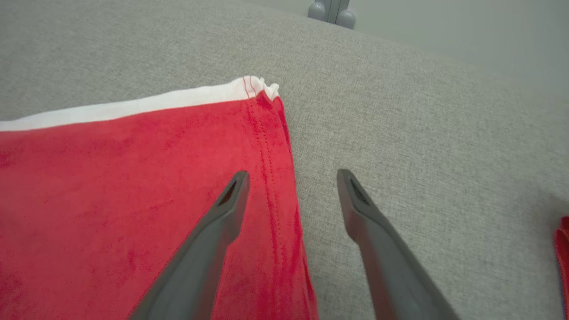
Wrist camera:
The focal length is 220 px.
Between the spot at (46, 32) and the red cloth near (111, 191), the one that comes first in depth is the red cloth near (111, 191).
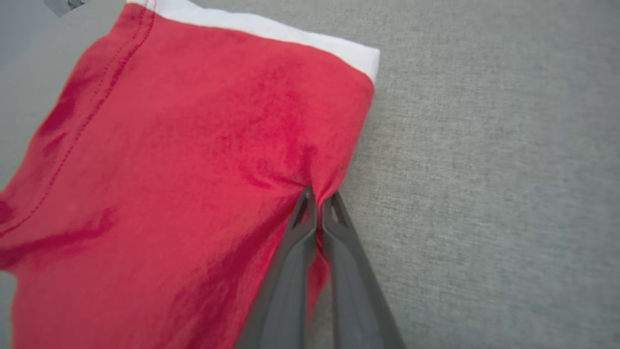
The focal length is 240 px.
Between the spot at (532, 277) and the spot at (550, 35), the one that comes first in depth is the spot at (532, 277).
